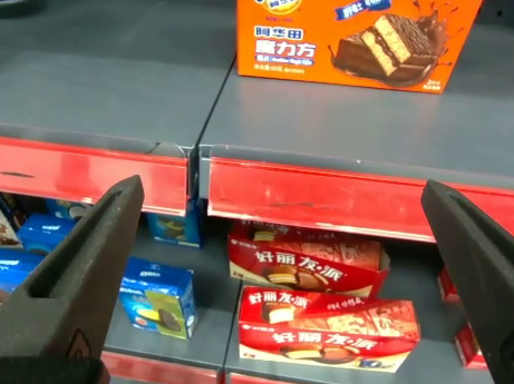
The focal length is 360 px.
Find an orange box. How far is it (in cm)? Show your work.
Location: (374, 43)
Opposite edges: (239, 46), (462, 46)
Size in pixels = 462 − 239 = 223 px
True size ≈ 15.2 cm
Depth = focal length × true size / size in pixels = 360 × 15.2 / 223 = 24.5 cm
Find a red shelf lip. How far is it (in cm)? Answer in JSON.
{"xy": [19, 166], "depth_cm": 23.3}
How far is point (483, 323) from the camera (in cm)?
8.8
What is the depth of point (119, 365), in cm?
52.0
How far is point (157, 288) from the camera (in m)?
0.437
